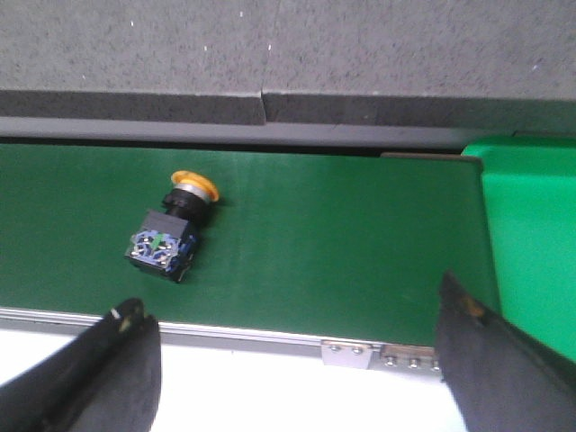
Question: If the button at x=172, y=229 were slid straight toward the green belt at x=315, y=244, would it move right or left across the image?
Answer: Right

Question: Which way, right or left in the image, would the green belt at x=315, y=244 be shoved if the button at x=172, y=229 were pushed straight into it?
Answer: Right

